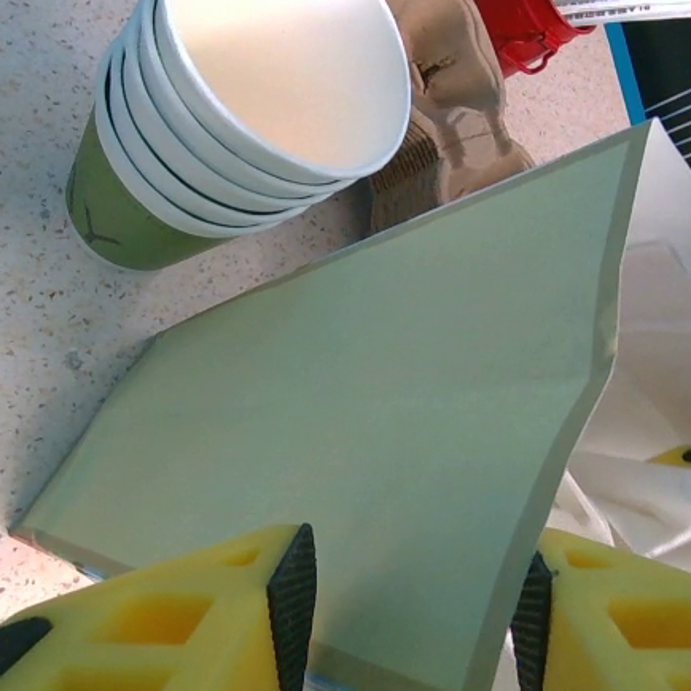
1. How much lateral travel brings the tool tip in line with the brown carrier at 443,91 (mm)?
right 18 mm
2. To point the jaws dead-on at the bag at 373,427, how much should they move horizontally and vertically in the gripper's frame (mm)?
left 7 mm and up 3 mm
3. how far is the brown carrier at 443,91 in front of gripper along the direction its pointing
Report lengths in mm.
359 mm
4. Along the approach vector, what's the offset from the TCP to the bag at 373,427 (mm)?
28 mm
